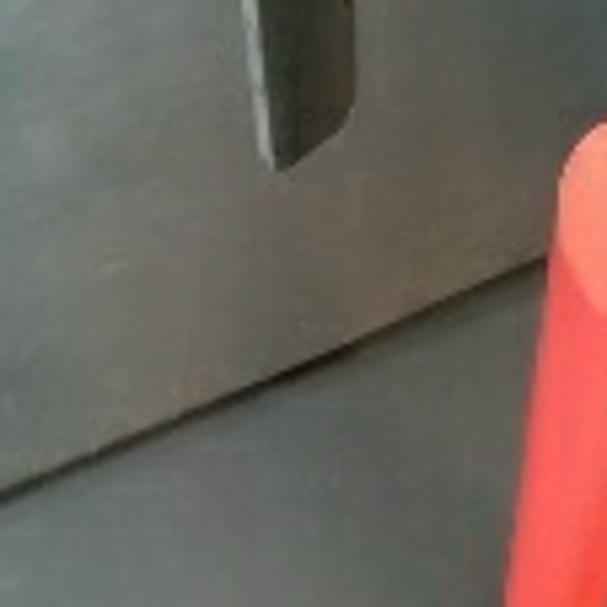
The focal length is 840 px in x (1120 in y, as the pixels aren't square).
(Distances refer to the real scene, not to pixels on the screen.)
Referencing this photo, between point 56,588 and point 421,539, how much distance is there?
0.141 m

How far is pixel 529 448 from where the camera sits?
228mm

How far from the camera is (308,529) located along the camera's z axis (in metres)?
0.329

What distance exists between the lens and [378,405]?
1.172 feet

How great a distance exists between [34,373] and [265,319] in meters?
0.092

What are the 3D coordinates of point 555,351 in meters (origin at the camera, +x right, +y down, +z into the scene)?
(0.060, 0.008, 0.195)

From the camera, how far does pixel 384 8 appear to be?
1.190 ft

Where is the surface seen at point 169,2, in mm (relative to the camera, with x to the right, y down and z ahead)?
(-50, -86, 348)

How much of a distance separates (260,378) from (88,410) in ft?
0.228

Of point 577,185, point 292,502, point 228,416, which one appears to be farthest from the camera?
point 228,416

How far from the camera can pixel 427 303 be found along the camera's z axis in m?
0.374

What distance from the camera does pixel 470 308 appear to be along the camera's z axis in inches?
14.95

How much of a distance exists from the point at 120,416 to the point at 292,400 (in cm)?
7.0

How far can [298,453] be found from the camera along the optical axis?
0.348 meters

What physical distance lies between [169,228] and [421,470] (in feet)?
0.409

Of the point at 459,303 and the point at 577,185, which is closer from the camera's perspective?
the point at 577,185

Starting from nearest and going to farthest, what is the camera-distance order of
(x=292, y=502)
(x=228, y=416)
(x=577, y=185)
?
(x=577, y=185) → (x=292, y=502) → (x=228, y=416)

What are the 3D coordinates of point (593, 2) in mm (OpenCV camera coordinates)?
(130, -101, 379)

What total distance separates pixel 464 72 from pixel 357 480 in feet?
0.462

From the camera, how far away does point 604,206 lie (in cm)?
18.9

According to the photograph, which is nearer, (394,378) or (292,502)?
(292,502)

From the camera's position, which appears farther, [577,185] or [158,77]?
[158,77]

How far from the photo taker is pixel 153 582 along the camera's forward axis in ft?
1.062
